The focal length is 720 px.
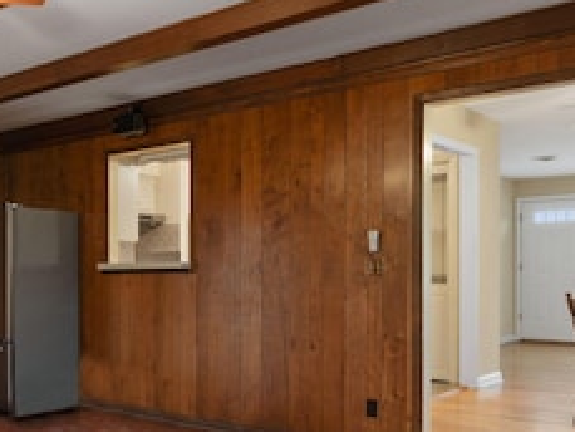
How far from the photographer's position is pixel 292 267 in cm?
511

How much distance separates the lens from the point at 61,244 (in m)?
5.83

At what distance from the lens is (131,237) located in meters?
6.26

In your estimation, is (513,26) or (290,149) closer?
(513,26)

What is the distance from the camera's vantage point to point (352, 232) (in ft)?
16.1

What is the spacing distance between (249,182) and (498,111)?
2.79 meters

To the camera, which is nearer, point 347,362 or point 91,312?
point 347,362

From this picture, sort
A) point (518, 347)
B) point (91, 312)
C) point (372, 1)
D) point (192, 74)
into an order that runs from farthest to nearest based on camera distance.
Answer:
point (518, 347) > point (91, 312) > point (192, 74) > point (372, 1)

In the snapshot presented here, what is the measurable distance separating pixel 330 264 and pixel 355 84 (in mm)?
1170

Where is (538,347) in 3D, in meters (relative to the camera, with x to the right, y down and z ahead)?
(3.28, 1.86, 10.93)

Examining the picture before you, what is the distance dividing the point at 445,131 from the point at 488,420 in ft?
8.04

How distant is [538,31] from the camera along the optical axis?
14.2 ft

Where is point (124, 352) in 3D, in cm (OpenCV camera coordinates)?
(-137, 115, 585)

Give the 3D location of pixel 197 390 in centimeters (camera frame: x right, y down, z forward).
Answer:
(-70, 134, 544)

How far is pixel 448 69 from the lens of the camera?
15.3 feet

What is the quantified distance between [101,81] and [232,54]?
3.41ft

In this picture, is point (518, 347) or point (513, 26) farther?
point (518, 347)

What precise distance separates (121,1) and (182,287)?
2.57 metres

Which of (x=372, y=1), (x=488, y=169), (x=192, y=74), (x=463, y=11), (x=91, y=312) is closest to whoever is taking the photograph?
(x=372, y=1)

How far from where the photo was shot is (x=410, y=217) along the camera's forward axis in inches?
185

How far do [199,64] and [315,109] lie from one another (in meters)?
0.83

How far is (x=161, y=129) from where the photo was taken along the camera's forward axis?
5785 mm

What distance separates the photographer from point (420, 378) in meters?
4.63
